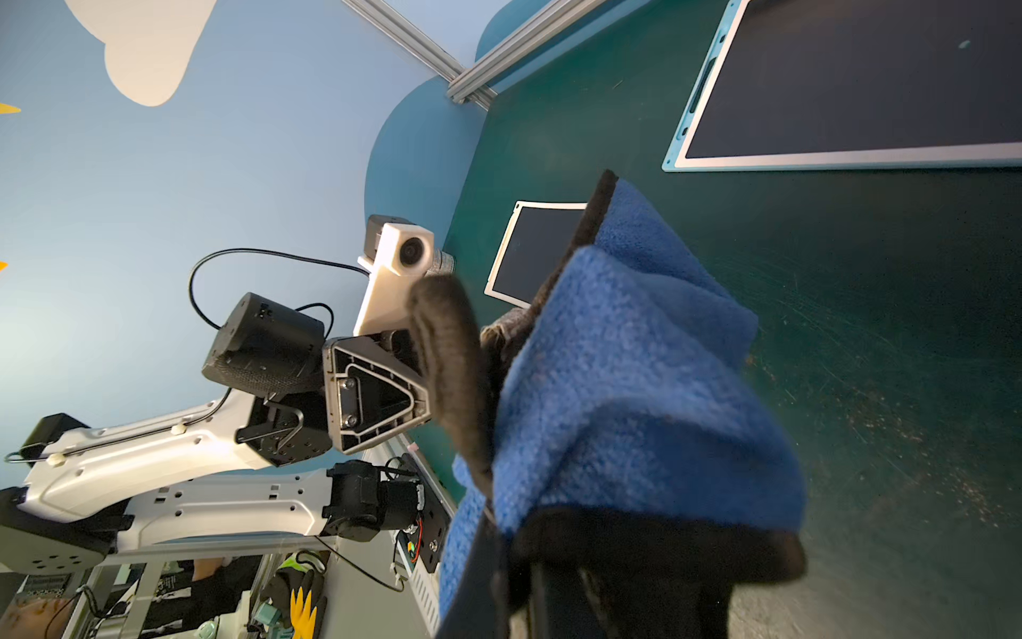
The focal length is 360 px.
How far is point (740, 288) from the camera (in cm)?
30.0
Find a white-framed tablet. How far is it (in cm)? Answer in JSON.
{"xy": [541, 227], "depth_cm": 54.7}
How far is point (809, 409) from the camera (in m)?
0.24
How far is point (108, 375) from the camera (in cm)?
60.0
